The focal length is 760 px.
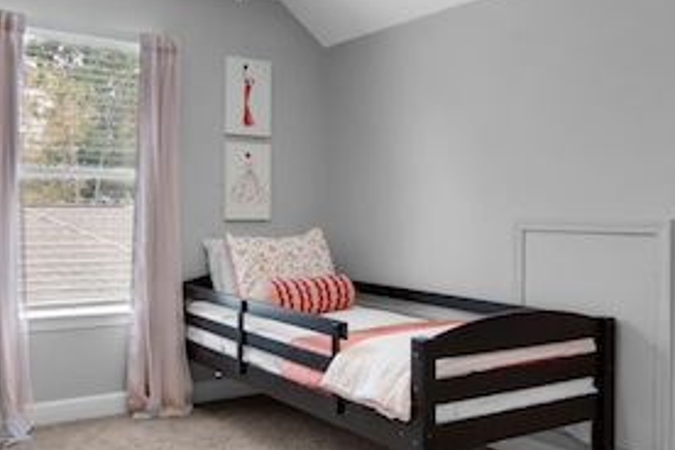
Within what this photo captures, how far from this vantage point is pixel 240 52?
4.29 meters

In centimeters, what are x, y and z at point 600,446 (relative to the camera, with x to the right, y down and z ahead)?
(101, 85, 310)

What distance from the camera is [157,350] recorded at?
3.95 meters

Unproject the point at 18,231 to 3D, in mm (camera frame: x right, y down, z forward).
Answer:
(-1530, 25, 3495)

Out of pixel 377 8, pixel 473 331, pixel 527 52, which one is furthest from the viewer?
pixel 377 8

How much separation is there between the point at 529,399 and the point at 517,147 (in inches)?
46.3

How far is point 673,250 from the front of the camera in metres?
2.91

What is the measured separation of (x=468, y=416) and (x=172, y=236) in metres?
1.93

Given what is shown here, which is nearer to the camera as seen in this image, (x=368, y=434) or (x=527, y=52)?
(x=368, y=434)

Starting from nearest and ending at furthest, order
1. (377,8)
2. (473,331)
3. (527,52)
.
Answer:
(473,331)
(527,52)
(377,8)

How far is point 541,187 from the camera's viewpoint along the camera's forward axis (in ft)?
11.1

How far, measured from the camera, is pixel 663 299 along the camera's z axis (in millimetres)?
2946

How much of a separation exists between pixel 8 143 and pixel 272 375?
1642 mm

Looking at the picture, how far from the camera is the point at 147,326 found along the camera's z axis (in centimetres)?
391

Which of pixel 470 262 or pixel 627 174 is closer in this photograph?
pixel 627 174

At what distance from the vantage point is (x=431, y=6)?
3.85m

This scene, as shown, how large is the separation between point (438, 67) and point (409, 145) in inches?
17.6

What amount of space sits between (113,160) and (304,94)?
1.27 meters

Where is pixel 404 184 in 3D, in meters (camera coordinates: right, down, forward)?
(0.35, -0.23, 4.11)

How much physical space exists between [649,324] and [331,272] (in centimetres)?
170

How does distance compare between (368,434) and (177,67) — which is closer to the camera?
(368,434)

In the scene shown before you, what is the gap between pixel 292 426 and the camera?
12.6 ft

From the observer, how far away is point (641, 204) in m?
3.02
